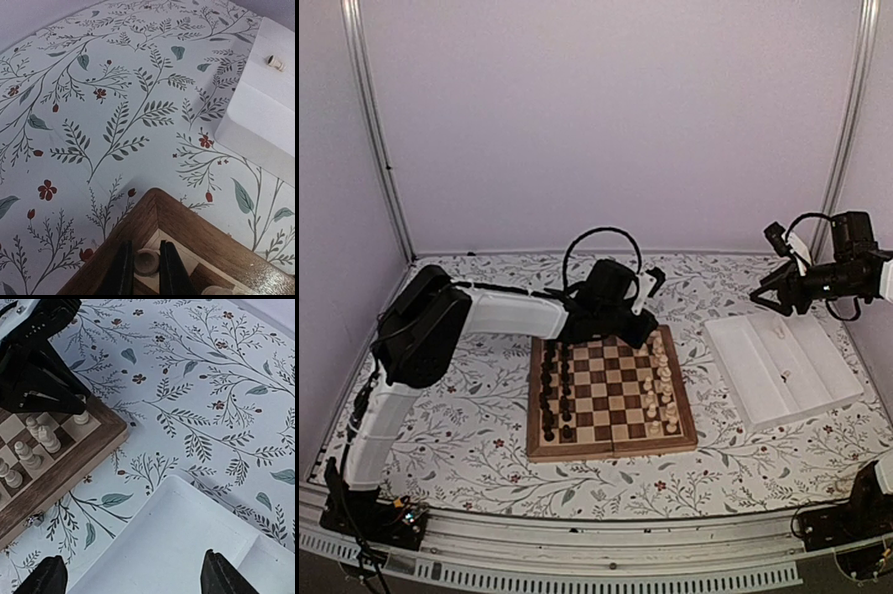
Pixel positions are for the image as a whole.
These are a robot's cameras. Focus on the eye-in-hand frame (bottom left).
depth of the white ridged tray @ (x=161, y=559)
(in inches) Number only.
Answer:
10.1
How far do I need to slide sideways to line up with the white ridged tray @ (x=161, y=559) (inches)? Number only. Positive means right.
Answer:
1.2
